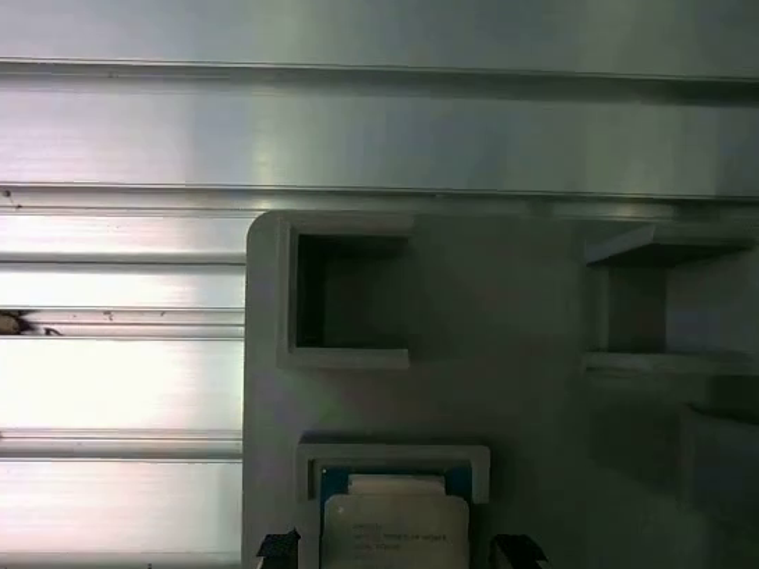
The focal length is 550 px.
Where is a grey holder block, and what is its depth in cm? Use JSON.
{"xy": [680, 292], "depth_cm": 16.8}
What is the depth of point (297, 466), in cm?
16.3
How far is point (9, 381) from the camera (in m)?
0.177
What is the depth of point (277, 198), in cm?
17.9
